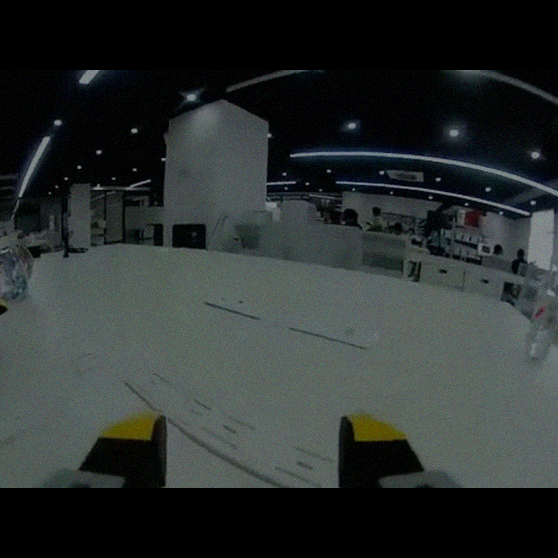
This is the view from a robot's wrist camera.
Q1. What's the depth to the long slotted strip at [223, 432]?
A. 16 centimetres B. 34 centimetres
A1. A.

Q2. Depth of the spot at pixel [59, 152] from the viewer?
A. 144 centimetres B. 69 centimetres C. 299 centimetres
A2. C.

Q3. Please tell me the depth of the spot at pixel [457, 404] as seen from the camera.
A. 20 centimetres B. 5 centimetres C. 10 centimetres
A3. A.

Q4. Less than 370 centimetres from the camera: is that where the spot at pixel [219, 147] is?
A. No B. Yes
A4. B.

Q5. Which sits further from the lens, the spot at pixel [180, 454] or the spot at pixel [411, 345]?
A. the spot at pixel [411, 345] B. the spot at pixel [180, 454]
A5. A.

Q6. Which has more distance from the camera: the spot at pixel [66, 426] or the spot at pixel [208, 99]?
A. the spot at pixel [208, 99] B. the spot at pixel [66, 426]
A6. A.

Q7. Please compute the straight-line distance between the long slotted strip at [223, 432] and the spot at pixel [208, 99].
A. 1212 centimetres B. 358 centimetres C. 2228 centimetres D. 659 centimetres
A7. B.

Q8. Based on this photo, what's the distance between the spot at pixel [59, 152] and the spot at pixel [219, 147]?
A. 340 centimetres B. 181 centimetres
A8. A.

